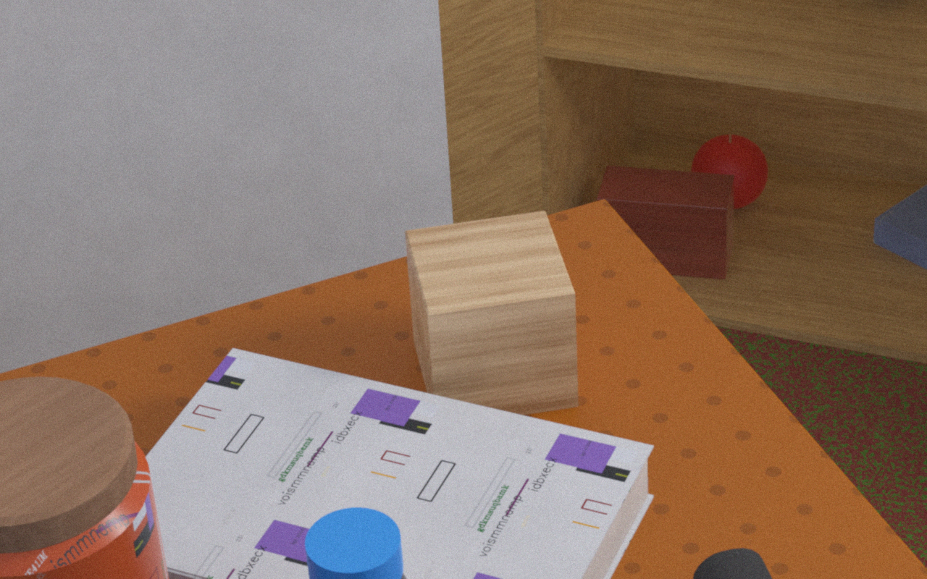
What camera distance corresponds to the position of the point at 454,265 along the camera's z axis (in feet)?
3.13

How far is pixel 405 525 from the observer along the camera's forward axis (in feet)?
2.88

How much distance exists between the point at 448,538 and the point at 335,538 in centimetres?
15.6

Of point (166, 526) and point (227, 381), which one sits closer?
point (166, 526)

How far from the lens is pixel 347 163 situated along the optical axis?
1.32 m

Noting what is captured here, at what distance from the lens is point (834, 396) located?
6.980 feet

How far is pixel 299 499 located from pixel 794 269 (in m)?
1.43

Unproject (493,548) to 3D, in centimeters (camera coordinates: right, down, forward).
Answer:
(1.1, 9.7, 86.6)

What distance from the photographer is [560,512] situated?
34.65 inches

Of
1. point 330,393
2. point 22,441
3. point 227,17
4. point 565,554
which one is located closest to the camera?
point 22,441

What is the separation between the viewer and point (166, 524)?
887mm

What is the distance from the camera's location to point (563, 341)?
3.117 feet

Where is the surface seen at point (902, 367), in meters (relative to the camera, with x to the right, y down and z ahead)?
(0.410, 0.073, 2.156)

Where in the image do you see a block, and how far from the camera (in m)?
(494, 313), 0.935 m

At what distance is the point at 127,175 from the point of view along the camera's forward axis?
4.154ft

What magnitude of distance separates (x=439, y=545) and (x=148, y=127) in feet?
1.50

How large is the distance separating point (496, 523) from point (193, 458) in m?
0.13

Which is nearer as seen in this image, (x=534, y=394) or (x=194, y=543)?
(x=194, y=543)
